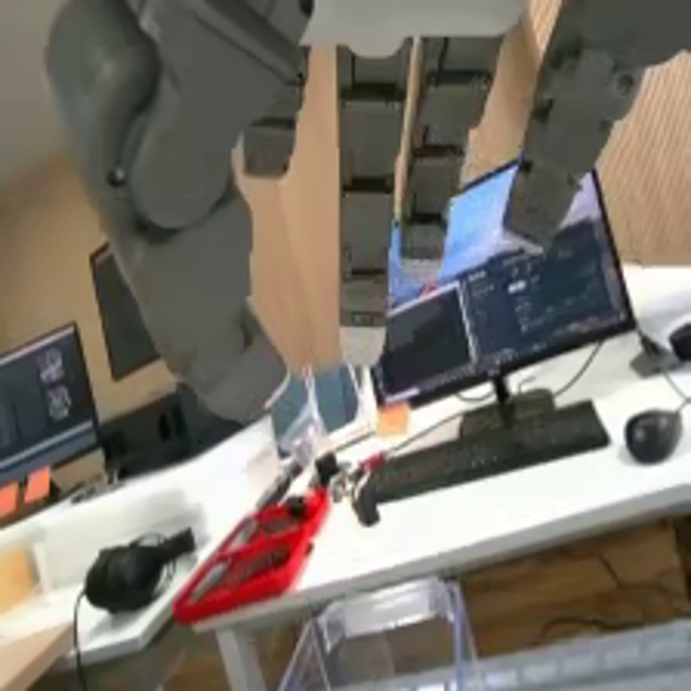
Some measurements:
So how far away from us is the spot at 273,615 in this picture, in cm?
62.3 centimetres.
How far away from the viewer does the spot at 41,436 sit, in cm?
133.2 centimetres.
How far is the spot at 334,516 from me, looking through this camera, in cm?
80.7 centimetres.
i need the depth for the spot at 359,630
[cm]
28.8 centimetres.
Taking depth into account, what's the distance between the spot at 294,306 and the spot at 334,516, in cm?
201.4 centimetres.
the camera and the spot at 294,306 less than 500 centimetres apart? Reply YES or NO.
YES.
